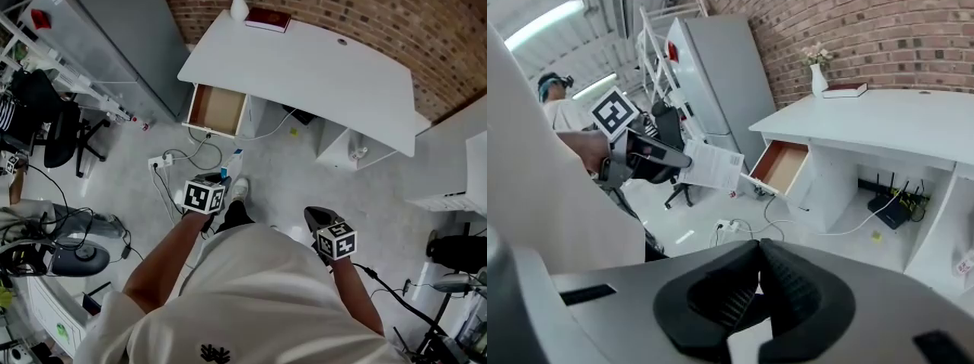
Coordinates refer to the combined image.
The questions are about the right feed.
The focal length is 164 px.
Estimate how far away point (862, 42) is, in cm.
72.2
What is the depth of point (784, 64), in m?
1.22
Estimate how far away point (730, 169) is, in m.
0.36
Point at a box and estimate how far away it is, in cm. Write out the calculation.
Position in the image: (711, 168)
Endpoints: (707, 187), (716, 146)
Size in pixels = sqrt((716 - 707)^2 + (187 - 146)^2) = 42 px
Physical size ≈ 8.9 cm
Distance = focal length * physical size / size in pixels = 164 * 8.9 / 42 = 34.8 cm
